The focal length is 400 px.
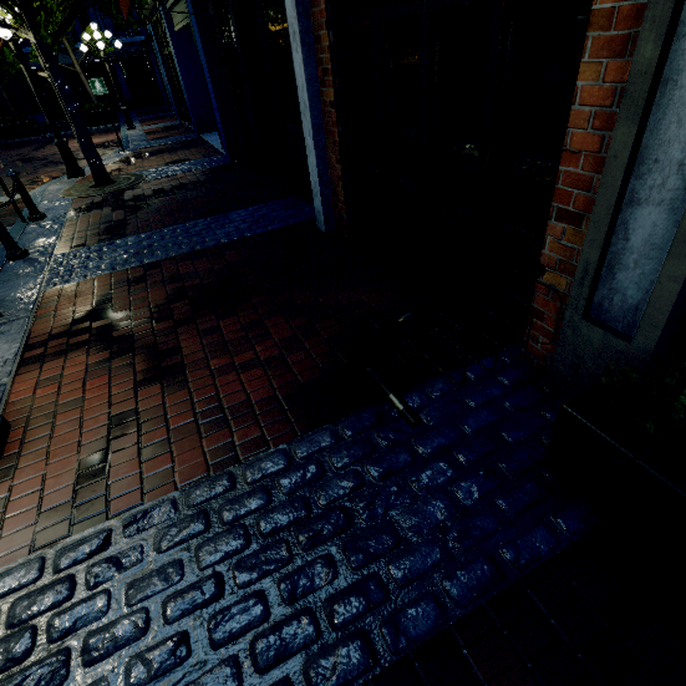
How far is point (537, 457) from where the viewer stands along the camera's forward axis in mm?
2340

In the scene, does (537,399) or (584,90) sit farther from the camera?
(537,399)

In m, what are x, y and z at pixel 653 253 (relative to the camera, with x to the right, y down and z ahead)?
(1.50, -0.44, 1.92)

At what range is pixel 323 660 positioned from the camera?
1.70 metres

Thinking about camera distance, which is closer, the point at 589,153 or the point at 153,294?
the point at 589,153

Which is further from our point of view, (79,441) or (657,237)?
(79,441)

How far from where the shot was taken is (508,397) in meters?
2.72

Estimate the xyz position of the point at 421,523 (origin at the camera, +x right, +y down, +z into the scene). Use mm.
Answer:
(407, 933, 2104)

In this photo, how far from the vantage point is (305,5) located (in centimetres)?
400

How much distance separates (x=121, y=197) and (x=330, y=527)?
27.7ft

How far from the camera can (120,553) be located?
7.02 ft

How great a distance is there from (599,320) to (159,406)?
9.93ft

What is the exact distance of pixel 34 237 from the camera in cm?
650

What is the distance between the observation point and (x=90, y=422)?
2964mm

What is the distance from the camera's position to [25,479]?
2.62 m

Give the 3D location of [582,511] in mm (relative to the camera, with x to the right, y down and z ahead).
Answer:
(1221, 854, 2072)

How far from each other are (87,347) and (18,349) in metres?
0.71

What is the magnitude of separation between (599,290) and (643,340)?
0.35m

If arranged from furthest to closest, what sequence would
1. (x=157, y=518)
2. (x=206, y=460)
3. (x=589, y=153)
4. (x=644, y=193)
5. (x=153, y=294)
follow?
(x=153, y=294), (x=206, y=460), (x=157, y=518), (x=589, y=153), (x=644, y=193)

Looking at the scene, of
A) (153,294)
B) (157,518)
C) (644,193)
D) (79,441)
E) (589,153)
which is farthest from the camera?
(153,294)

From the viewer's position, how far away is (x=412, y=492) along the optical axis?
2247 mm

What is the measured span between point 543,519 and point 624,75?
83.8 inches

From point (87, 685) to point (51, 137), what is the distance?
2339 centimetres
